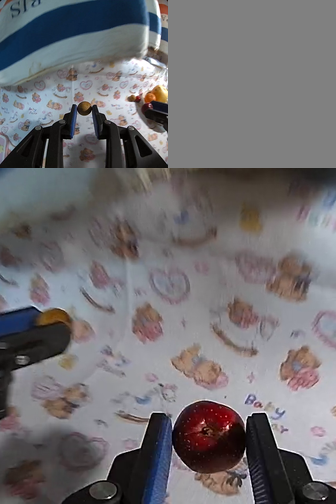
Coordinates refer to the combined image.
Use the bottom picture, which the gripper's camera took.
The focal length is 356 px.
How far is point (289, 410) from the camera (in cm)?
24.6
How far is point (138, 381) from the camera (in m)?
0.272
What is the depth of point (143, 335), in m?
0.301
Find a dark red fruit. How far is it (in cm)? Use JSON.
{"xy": [210, 437], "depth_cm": 12.0}
